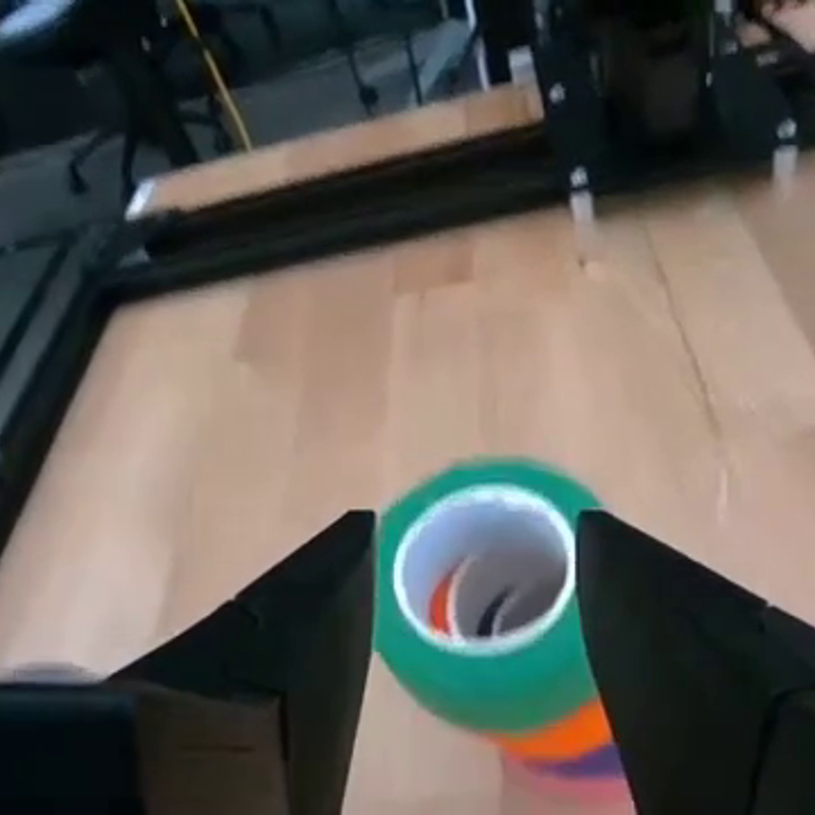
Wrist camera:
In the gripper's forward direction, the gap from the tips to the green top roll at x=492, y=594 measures 5.6 centimeters.
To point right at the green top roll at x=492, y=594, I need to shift 1.1 centimeters to the right and 4.6 centimeters down.
